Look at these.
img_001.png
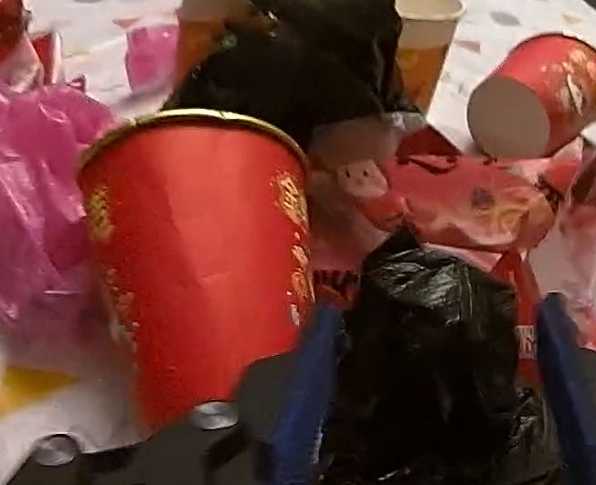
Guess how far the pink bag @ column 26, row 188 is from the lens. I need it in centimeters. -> Approximately 17.9 centimetres.
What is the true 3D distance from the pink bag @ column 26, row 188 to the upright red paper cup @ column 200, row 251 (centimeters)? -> Approximately 8.1 centimetres.
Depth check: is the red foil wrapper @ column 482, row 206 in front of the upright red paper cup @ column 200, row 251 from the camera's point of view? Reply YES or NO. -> NO.
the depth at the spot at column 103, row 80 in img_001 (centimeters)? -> Approximately 34.4 centimetres.
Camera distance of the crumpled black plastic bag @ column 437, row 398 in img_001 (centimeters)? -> Approximately 10.7 centimetres.
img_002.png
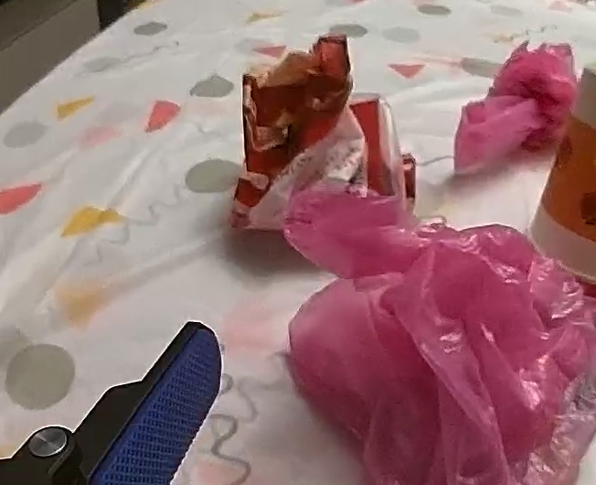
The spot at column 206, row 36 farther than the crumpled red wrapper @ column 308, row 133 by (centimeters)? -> Approximately 21.9 centimetres.
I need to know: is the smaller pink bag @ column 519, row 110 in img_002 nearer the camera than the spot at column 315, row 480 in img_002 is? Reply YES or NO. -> NO.
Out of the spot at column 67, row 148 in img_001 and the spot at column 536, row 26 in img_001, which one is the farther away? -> The spot at column 536, row 26 in img_001.
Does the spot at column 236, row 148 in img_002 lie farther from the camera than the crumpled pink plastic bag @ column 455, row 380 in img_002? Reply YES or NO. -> YES.
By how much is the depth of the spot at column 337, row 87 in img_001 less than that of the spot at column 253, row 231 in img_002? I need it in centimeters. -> 5.4 centimetres.
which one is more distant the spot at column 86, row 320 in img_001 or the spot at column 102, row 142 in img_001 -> The spot at column 86, row 320 in img_001.
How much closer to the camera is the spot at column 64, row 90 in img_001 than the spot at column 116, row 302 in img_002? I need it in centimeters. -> 3.7 centimetres.
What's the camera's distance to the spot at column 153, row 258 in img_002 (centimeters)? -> Approximately 24.7 centimetres.
